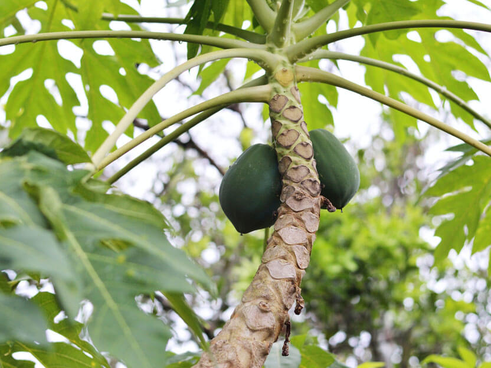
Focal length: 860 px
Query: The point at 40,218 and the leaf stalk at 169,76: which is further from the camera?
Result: the leaf stalk at 169,76
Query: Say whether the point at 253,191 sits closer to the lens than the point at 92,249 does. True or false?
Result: false
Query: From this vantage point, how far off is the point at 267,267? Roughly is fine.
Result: 1.5 m
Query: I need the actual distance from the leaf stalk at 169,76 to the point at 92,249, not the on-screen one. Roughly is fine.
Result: 0.5 m
